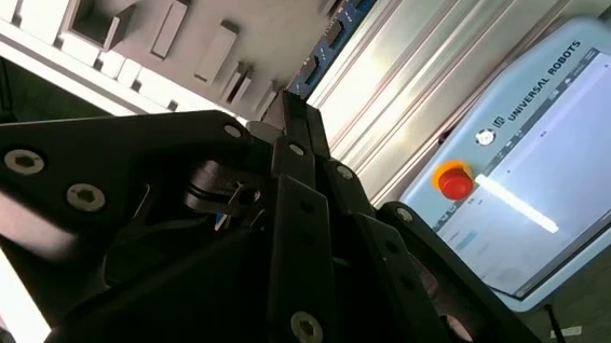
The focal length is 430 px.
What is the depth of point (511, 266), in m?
0.474
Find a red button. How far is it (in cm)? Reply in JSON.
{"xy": [456, 184], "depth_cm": 39.3}
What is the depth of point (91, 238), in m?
0.068
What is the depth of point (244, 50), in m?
0.384
